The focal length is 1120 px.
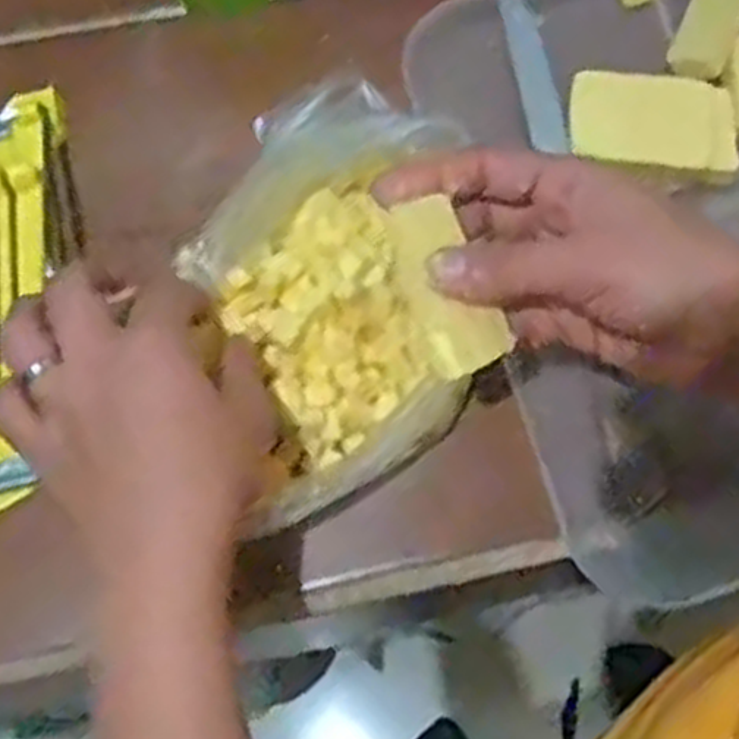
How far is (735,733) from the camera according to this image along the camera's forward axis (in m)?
0.36

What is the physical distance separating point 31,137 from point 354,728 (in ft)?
3.15

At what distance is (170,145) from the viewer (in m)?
0.59

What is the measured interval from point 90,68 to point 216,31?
0.222 feet

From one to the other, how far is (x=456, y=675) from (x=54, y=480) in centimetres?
95.5

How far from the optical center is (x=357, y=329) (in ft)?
1.62

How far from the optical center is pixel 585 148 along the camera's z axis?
51.9 centimetres

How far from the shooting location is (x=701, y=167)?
51.6 cm

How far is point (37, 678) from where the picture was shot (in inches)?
20.66

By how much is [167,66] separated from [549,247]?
0.939 ft

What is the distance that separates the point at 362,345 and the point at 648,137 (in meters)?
0.17

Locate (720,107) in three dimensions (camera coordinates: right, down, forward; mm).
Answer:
(169, -126, 517)

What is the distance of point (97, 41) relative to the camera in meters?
0.59

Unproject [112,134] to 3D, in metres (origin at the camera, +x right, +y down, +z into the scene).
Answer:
(-0.133, -0.123, 0.583)

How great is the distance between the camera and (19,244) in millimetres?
525

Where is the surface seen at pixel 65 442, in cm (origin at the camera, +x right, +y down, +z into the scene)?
(-11.2, 2.5, 43.7)

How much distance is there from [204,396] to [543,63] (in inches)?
9.49

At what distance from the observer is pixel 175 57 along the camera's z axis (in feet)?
1.93
